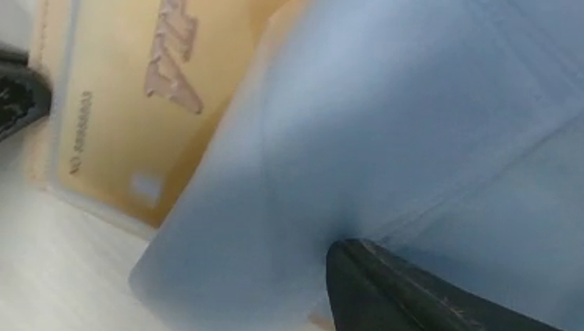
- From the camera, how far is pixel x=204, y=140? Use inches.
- 6.4 inches
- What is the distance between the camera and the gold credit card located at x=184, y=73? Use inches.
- 6.3 inches
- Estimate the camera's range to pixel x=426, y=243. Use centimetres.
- 15.1 centimetres
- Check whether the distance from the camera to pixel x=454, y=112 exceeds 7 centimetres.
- yep
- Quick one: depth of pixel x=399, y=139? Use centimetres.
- 14.1 centimetres
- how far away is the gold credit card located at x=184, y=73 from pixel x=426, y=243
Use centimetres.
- 6.6 centimetres
